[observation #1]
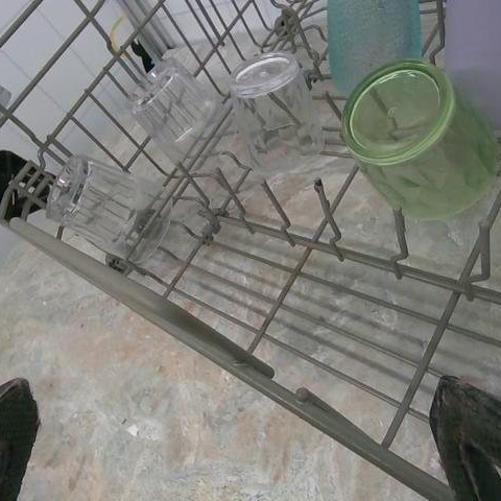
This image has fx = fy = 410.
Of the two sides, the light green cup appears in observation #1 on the right.
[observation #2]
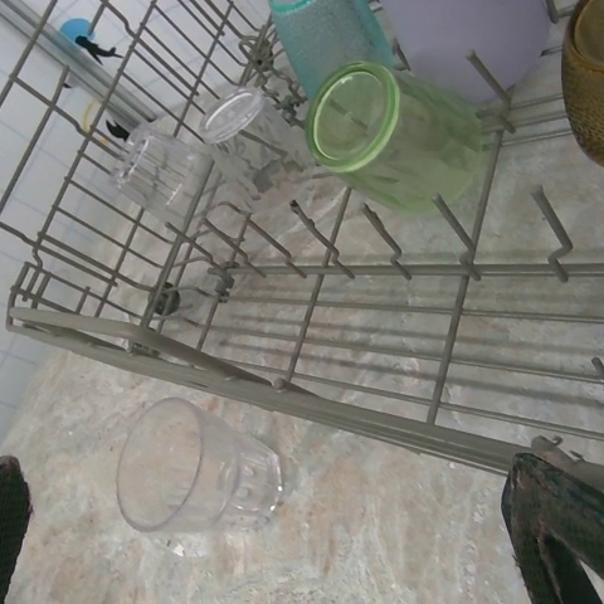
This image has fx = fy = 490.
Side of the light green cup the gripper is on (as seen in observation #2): left
